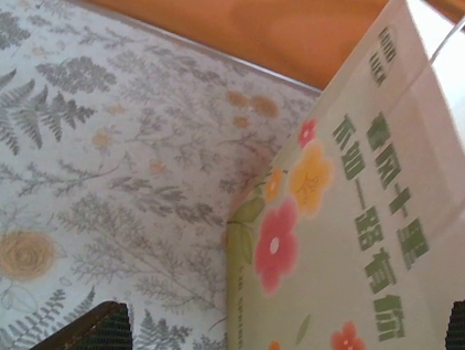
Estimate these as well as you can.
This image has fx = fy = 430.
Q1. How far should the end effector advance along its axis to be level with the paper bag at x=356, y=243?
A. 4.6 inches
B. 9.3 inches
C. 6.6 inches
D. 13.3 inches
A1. A.

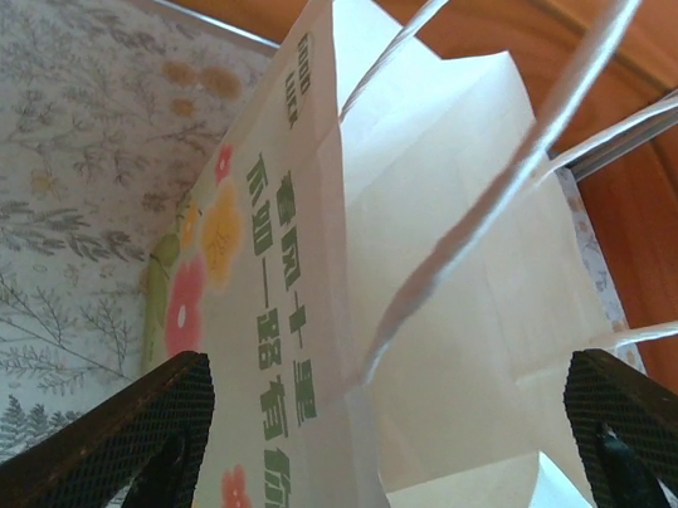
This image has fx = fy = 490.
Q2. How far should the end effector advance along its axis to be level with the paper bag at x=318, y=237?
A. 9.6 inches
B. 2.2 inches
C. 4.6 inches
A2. B.

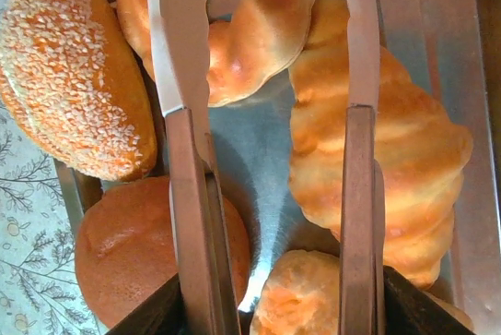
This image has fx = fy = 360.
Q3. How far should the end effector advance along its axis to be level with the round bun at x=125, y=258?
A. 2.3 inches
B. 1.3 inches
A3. A.

